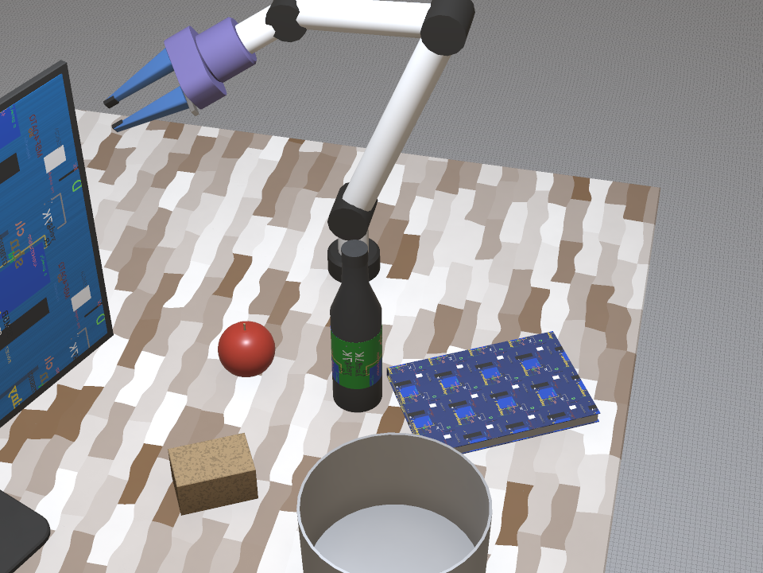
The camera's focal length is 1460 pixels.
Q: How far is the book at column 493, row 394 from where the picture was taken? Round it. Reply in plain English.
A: Around 1.8m.
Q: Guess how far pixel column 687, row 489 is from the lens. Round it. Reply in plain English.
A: I'd estimate 2.6m.
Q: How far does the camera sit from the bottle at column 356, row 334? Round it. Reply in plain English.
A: I'd estimate 1.7m.
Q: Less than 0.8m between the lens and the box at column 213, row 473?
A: No.
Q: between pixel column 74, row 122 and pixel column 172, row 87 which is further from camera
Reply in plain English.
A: My answer is pixel column 172, row 87.
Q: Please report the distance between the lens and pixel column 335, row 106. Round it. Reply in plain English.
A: Around 3.5m.
